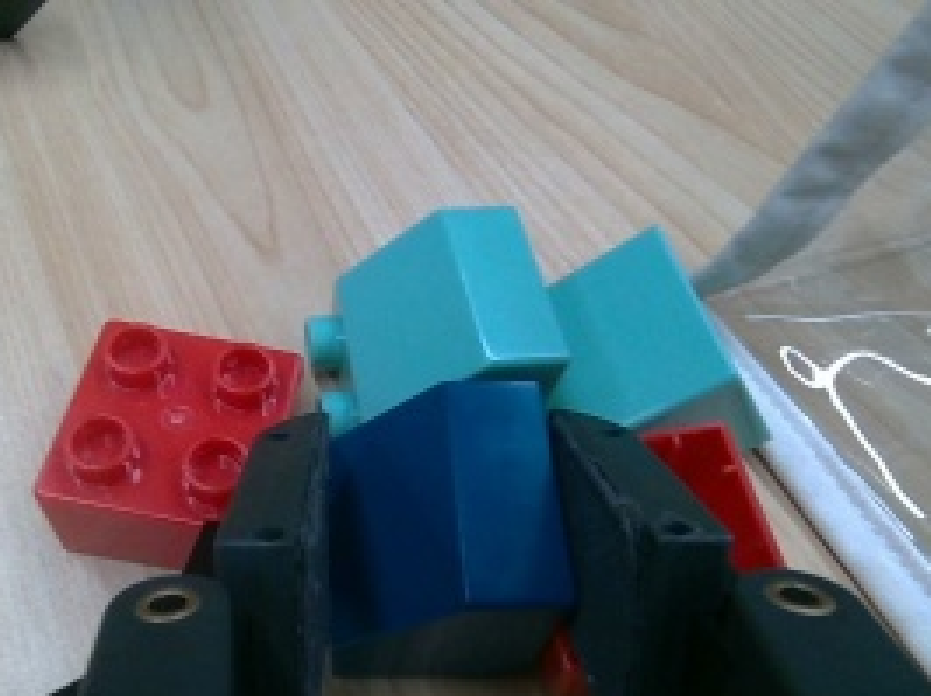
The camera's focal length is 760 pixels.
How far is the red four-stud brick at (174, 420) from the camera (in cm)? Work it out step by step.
Actual span ≈ 3.4 cm
Edge pixels: (115, 553), (209, 342)
Apparent span = √((209 - 115)² + (553 - 342)²) = 231 px
Depth = focal length × actual span / apparent span = 760 × 3.4 / 231 = 11.2 cm
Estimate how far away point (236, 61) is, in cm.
18.7
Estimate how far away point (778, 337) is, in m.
0.159
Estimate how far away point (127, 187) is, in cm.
15.9
